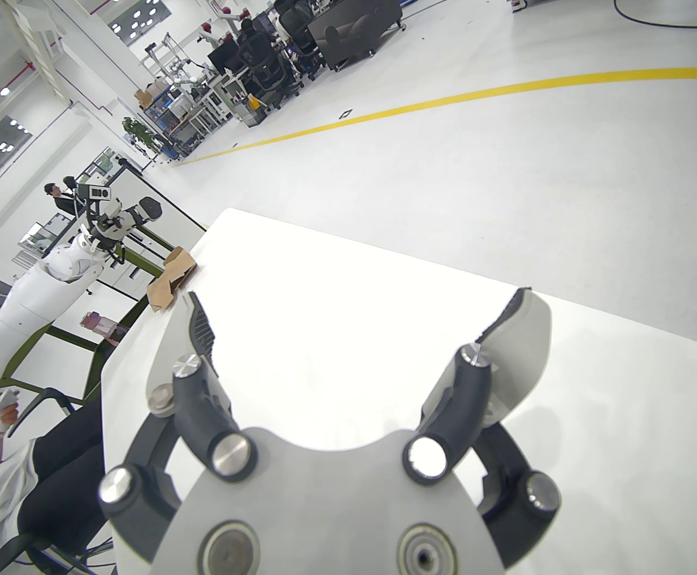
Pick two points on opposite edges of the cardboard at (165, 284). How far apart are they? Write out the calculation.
Actual size ~ 16.7 cm
Edge pixels: (151, 307), (187, 252)
Apparent size = sqrt((187 - 151)**2 + (307 - 252)**2) = 66 px
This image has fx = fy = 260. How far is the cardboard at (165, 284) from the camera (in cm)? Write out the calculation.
Depth = focal length * actual size / apparent size = 260 * 16.7 / 66 = 65.8 cm
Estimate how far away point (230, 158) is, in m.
3.58
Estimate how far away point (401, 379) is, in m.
0.26
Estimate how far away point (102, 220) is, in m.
0.54
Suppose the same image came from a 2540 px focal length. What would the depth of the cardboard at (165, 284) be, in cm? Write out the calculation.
Depth = focal length * actual size / apparent size = 2540 * 16.7 / 66 = 642.7 cm
